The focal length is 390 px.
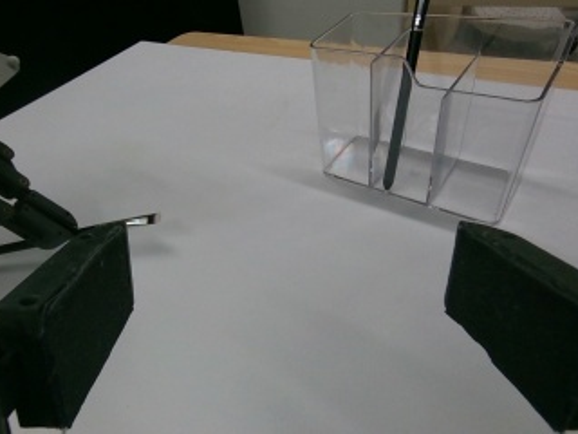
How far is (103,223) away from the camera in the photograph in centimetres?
30.7

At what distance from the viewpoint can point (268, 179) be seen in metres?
0.317

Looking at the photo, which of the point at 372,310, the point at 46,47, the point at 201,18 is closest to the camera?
the point at 372,310

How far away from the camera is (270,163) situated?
0.333 meters

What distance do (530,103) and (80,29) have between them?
1.435 m

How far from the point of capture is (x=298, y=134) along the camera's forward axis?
35.8cm

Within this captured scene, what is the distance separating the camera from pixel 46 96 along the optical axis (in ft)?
1.708

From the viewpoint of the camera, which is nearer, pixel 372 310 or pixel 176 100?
pixel 372 310

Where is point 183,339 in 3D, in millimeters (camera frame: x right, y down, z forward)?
(-61, 70, 222)

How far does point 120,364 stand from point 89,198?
0.176 m

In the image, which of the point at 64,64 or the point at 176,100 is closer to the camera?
the point at 176,100

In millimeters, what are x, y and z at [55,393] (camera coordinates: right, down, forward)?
(-38, 29, 61)

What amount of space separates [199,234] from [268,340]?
4.04 inches

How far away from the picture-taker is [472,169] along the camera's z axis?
0.235 meters

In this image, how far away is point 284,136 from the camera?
360mm

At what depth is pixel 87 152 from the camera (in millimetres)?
392

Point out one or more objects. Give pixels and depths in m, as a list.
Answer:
- organizer (450, 116): 0.221 m

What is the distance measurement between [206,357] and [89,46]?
140.5cm
